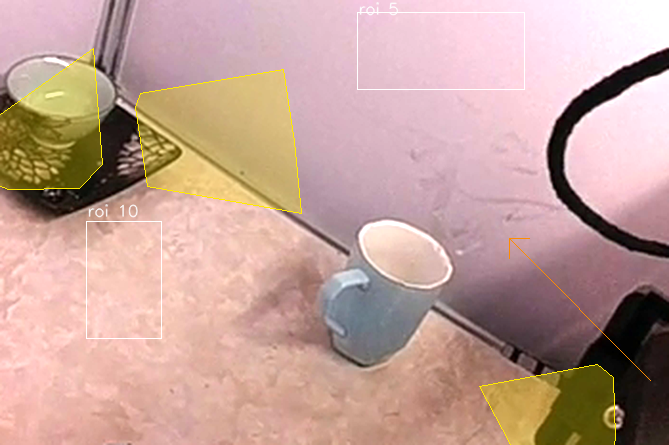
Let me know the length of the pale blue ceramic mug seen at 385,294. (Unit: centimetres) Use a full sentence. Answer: Measured end to end, the pale blue ceramic mug seen at 385,294 is approximately 12.9 centimeters.
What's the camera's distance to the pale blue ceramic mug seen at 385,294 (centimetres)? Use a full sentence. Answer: Measured from the camera, the pale blue ceramic mug seen at 385,294 is 52.0 centimeters away.
